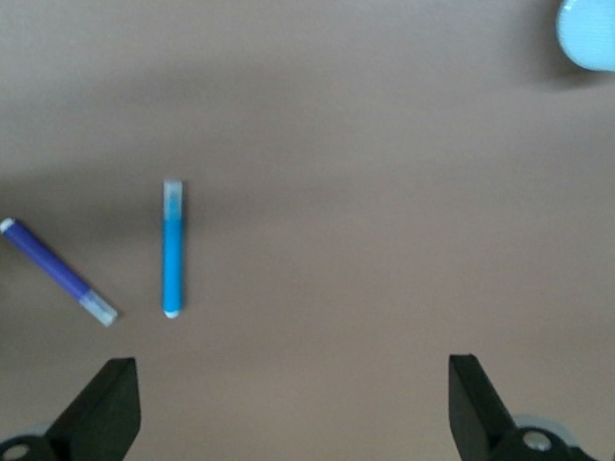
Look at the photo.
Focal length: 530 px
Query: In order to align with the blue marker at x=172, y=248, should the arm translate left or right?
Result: Should be left.
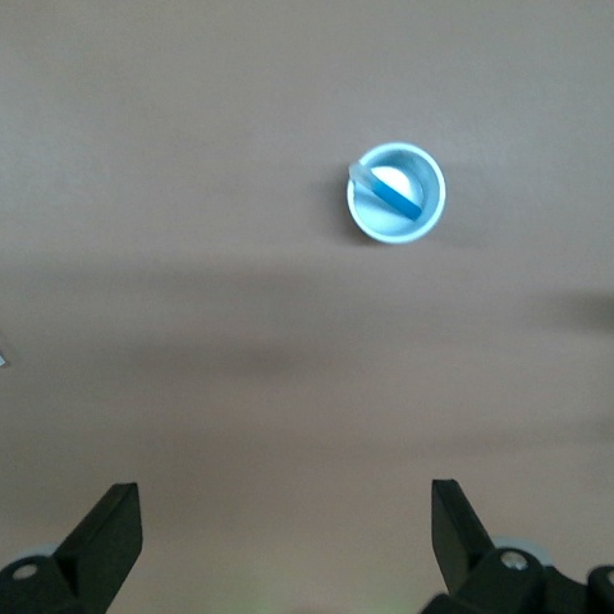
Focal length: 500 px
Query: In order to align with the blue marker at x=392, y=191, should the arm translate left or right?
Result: Should be right.
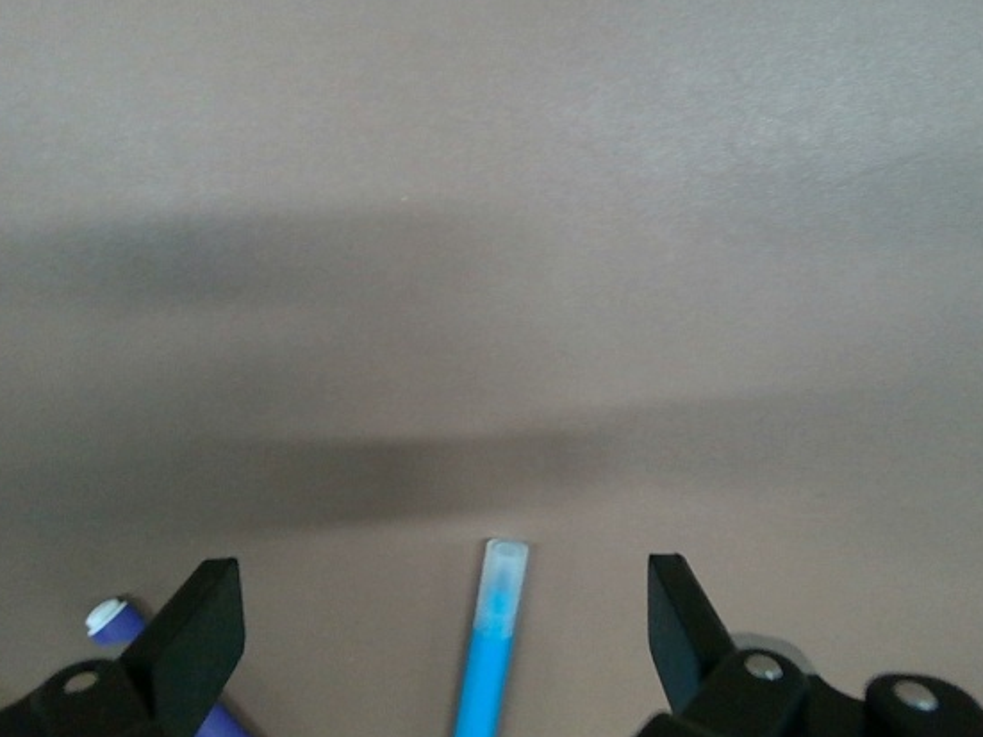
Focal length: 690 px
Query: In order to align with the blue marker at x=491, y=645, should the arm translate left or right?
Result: Should be right.
